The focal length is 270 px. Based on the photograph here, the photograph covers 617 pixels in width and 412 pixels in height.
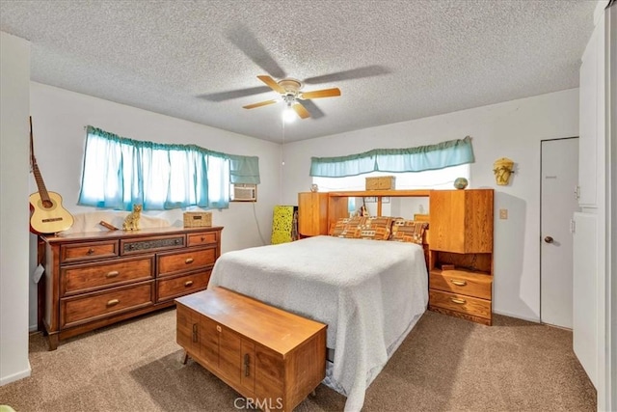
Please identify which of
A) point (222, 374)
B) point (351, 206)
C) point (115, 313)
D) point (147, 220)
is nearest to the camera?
point (222, 374)

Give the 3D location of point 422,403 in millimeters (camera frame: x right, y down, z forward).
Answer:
(743, 1286, 1734)

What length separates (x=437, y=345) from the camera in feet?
8.02

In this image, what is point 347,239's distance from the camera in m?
3.63

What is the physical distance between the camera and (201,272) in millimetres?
3402

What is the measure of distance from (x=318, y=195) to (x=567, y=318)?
3.23 metres

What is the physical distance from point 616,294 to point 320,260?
1.83 metres

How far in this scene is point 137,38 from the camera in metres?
1.93

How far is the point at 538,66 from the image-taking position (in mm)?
2322

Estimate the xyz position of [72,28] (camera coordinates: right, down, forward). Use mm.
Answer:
(-1629, -1226, 1843)

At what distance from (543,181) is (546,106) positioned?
82 cm

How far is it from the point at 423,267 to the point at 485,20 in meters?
2.38

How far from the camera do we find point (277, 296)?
207 centimetres

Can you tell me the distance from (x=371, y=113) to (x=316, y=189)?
150 cm

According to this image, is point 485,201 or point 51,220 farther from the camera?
point 485,201

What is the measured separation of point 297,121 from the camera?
3877mm

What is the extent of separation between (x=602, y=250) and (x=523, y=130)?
2.01 metres

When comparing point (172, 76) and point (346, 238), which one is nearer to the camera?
point (172, 76)

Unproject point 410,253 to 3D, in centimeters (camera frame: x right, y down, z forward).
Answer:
(108, 50, 283)

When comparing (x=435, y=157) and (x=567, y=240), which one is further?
(x=435, y=157)

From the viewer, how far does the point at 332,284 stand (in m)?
1.82

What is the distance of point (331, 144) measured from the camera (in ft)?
15.5

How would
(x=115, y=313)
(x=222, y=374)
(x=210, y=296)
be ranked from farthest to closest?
1. (x=115, y=313)
2. (x=210, y=296)
3. (x=222, y=374)
